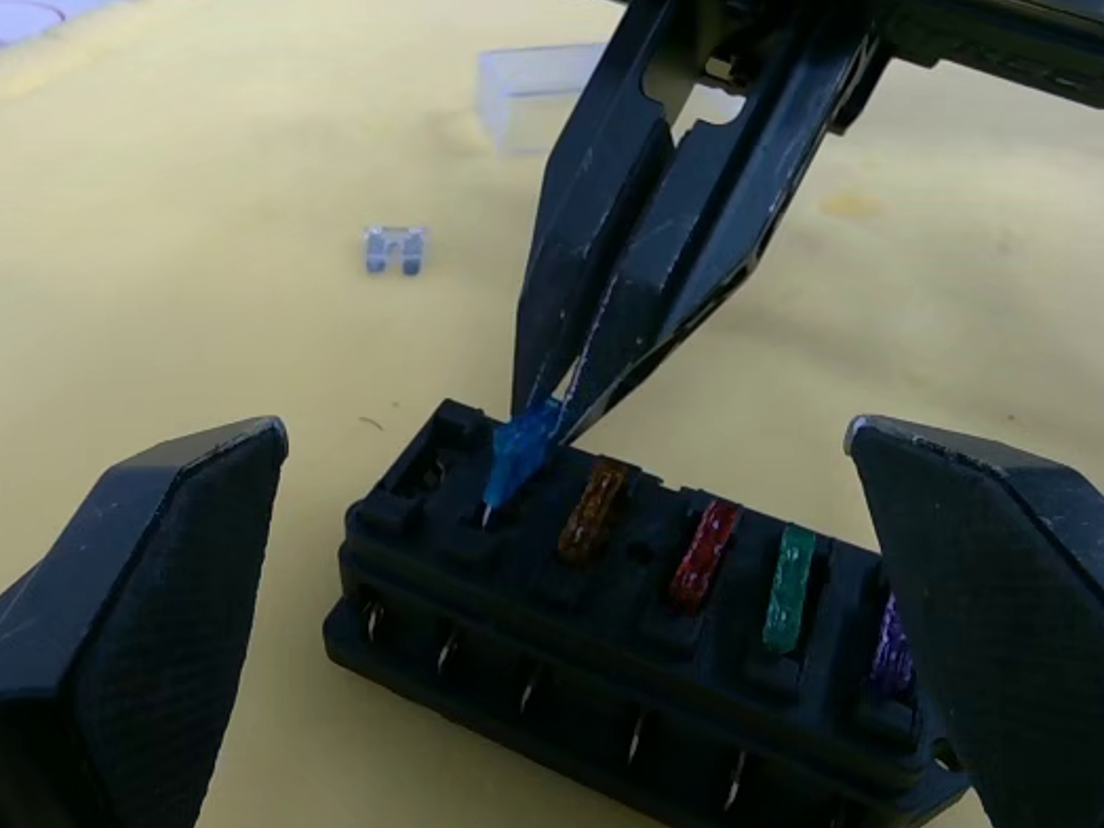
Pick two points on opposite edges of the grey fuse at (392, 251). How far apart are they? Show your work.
Physical size ≈ 1.7 cm
Edges: (365, 251), (424, 251)
Size in the image = 424 − 365 = 59 px
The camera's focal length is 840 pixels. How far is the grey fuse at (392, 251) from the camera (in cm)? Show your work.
Distance = focal length × physical size / size in the image = 840 × 1.7 / 59 = 24.2 cm
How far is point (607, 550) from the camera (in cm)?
13.0
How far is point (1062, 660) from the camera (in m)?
0.065
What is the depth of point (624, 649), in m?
0.119
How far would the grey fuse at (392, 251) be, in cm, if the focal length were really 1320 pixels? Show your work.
Distance = focal length × physical size / size in the image = 1320 × 1.7 / 59 = 38.0 cm
